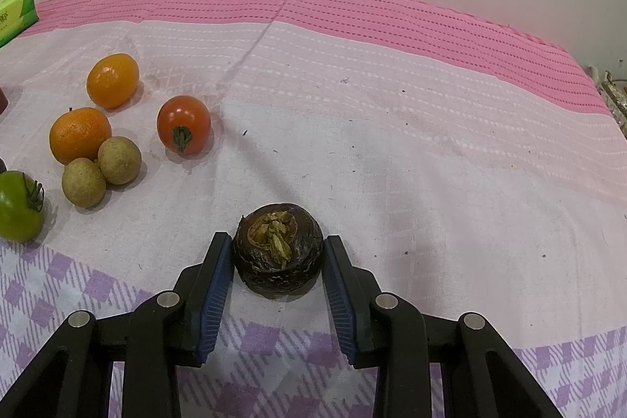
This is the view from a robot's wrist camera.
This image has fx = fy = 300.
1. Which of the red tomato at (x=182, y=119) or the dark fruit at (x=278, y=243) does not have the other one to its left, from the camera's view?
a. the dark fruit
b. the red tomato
b
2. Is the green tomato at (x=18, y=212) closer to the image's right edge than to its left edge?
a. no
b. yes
a
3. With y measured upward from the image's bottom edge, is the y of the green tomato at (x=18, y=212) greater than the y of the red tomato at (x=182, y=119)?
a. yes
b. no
b
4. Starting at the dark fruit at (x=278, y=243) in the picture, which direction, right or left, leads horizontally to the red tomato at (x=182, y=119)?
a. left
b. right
a
